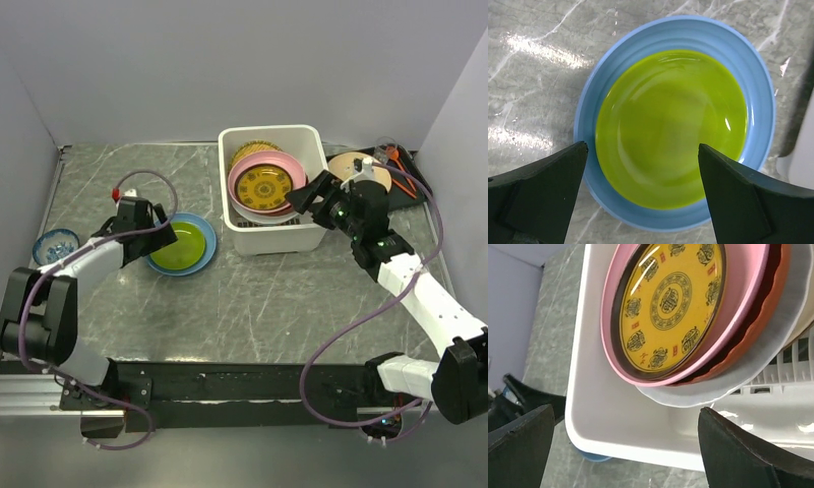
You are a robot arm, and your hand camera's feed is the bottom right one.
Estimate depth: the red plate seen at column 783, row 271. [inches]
7.3 in.
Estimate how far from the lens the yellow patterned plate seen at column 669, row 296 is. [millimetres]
277 mm.
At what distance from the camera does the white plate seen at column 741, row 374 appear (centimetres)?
22.0 cm.
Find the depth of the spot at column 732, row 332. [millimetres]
194 mm.
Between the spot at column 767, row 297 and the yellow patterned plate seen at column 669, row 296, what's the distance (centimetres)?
11.0 cm.
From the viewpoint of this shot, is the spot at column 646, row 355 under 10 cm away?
No.
